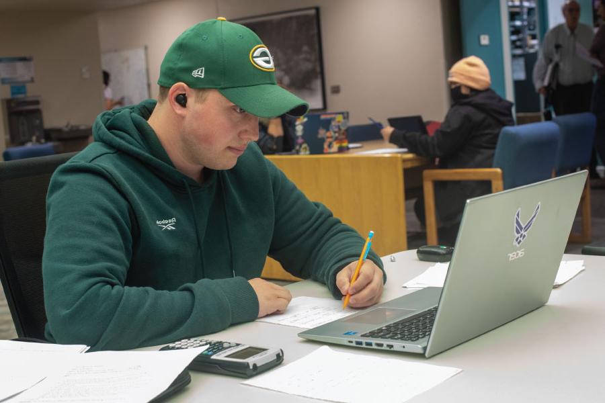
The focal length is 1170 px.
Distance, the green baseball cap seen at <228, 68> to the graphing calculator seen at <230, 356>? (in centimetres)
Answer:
51.3
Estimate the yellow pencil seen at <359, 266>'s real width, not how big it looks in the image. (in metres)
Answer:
0.006
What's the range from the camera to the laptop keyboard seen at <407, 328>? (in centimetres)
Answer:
165.3
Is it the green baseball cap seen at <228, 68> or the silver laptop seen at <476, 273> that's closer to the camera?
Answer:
silver laptop
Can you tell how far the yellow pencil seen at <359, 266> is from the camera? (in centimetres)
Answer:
189.1
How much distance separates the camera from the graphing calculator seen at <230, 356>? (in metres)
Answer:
1.567
